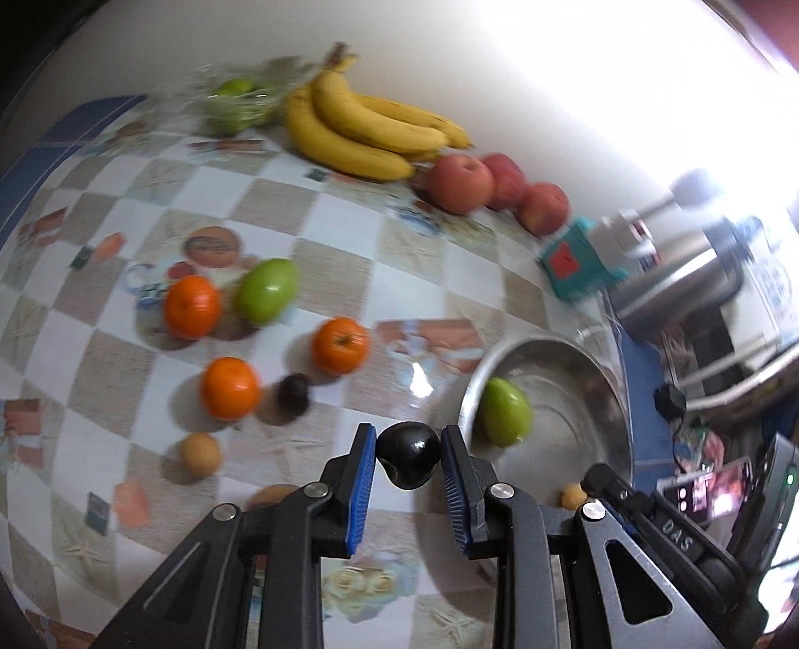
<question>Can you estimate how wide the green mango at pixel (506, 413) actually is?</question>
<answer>37 mm</answer>
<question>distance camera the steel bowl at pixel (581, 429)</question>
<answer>277 mm</answer>
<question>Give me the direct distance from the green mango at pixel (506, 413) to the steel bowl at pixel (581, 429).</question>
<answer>140 mm</answer>
